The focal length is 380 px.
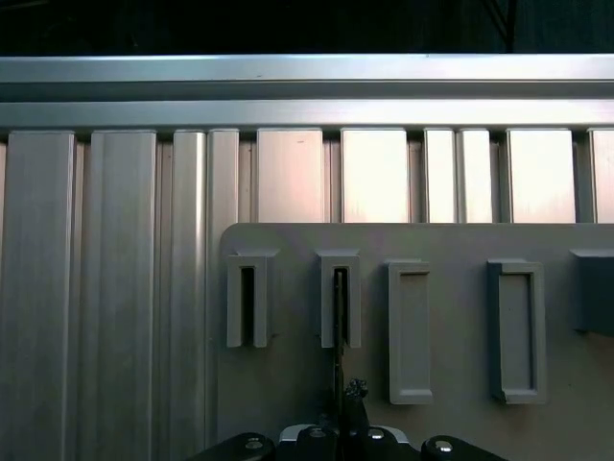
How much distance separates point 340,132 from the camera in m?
0.181

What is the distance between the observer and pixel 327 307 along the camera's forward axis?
0.496ft

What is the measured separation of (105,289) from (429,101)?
0.575 feet

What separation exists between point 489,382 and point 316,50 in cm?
100.8

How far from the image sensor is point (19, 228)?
176 mm

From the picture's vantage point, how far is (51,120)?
180 mm

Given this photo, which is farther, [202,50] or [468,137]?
[202,50]

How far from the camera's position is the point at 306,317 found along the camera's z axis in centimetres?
16.9

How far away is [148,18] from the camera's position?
100.3cm

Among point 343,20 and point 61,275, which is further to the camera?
point 343,20

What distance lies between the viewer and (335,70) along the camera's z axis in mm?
179

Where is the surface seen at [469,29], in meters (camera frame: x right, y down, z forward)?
(0.442, -0.556, 1.015)

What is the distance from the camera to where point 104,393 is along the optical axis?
17.2 centimetres

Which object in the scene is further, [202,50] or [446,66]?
[202,50]

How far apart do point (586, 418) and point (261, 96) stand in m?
0.208

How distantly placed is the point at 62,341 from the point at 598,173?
0.860 feet

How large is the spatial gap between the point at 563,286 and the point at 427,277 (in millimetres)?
65

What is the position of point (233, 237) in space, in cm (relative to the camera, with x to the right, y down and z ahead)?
(-3.2, 0.1, 17.1)

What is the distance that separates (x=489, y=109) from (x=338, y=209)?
87 millimetres

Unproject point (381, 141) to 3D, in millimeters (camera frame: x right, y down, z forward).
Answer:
(35, -44, 178)

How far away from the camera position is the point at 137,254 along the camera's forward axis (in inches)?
6.91
